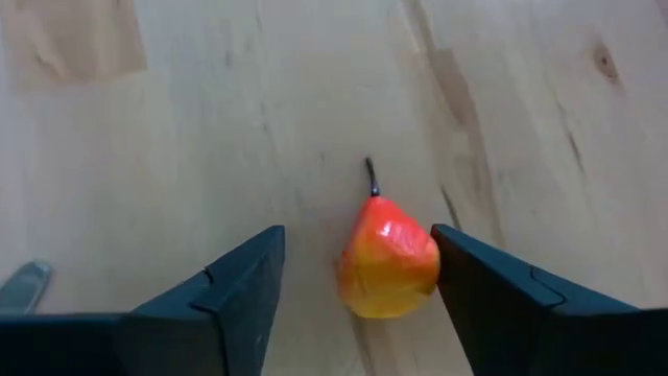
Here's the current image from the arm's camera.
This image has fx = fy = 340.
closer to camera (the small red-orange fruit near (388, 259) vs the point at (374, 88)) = The small red-orange fruit near (388, 259).
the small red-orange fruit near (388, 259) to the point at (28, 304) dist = 11 centimetres.
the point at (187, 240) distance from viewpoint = 11 centimetres.
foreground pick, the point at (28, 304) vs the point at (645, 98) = The point at (28, 304).
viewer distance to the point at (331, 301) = 11 centimetres.
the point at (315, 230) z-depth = 11 centimetres.
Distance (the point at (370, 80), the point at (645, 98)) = 11 centimetres.
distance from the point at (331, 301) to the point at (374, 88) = 8 centimetres.
